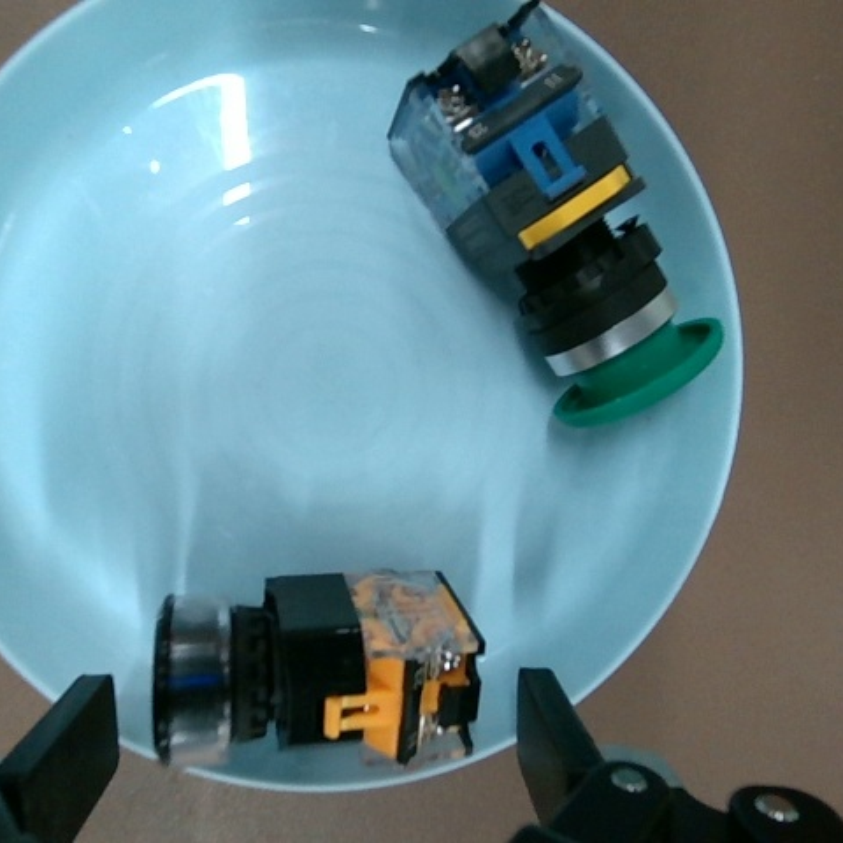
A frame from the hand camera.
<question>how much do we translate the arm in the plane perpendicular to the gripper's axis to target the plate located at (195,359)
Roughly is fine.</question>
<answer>left by 29 millimeters, then up by 79 millimeters</answer>
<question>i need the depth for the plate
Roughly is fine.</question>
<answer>approx. 161 millimeters</answer>
